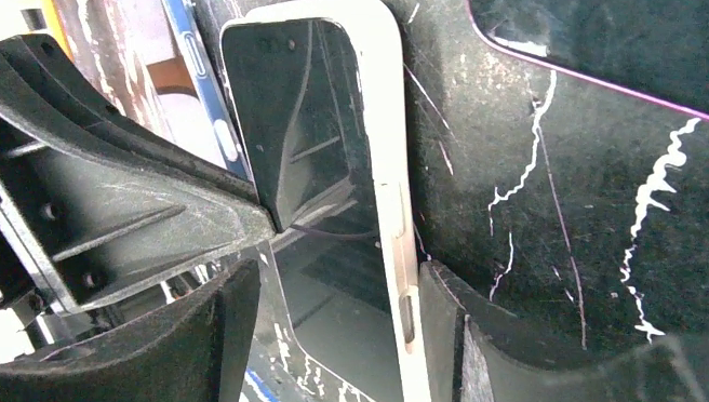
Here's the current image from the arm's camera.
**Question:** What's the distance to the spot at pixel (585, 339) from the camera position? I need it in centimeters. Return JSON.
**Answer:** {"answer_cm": 11.3}

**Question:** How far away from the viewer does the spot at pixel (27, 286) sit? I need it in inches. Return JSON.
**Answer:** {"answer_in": 6.7}

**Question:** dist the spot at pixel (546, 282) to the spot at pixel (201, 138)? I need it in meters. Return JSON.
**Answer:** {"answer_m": 0.212}

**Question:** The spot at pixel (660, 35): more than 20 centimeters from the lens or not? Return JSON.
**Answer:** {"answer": false}

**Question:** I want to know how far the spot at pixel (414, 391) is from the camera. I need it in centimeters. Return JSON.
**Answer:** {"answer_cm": 16.5}

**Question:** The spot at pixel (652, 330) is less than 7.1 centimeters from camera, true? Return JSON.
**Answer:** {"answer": false}

